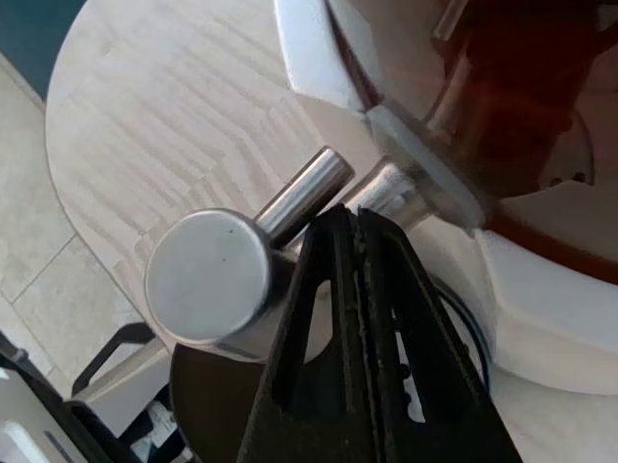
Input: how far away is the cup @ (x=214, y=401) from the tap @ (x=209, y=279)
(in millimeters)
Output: 130 mm.
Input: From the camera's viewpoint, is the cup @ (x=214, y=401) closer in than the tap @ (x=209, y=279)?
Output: No.
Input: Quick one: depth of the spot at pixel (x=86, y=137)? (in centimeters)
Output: 45.7 cm.
